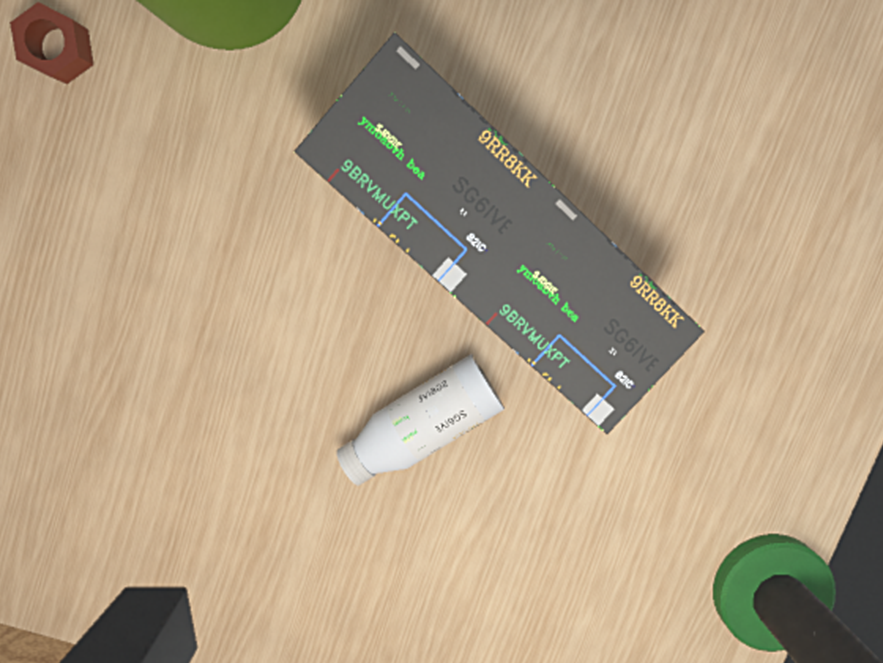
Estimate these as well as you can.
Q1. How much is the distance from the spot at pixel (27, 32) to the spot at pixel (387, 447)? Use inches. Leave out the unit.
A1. 13.7

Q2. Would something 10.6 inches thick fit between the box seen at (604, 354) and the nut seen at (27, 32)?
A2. No

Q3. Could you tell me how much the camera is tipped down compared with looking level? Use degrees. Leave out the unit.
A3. 84

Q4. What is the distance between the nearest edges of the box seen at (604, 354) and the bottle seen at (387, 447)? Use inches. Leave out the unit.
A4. 1.0

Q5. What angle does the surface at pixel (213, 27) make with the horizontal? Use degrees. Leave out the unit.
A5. 90

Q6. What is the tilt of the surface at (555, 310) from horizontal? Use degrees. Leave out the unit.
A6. 0

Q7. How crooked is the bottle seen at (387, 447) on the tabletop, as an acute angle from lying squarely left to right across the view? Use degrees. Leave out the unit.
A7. 32

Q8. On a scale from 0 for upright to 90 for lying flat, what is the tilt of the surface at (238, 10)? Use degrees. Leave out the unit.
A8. 0

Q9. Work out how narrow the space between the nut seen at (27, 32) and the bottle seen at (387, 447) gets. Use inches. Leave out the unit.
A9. 11.6

